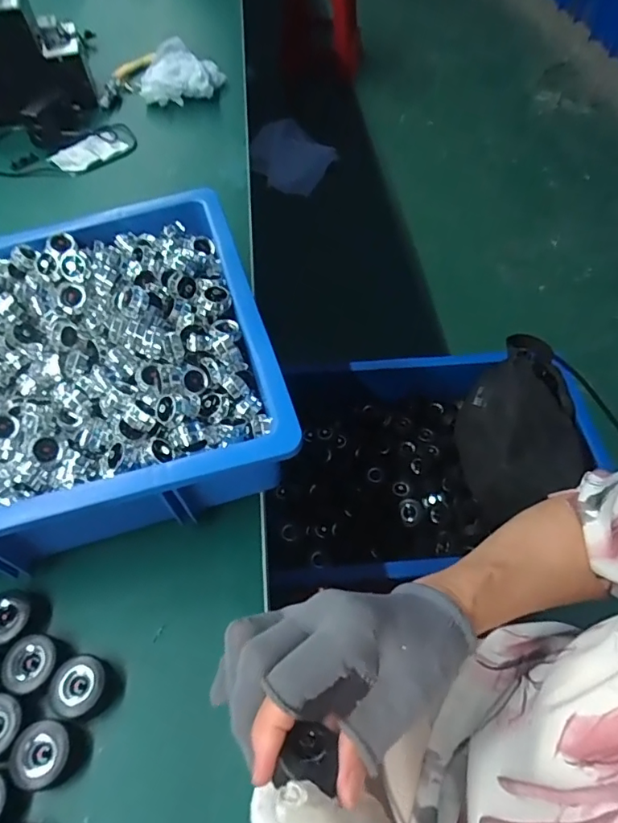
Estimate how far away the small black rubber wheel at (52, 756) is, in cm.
32.2
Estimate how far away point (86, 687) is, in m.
0.34
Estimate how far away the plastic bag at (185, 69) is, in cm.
83.8
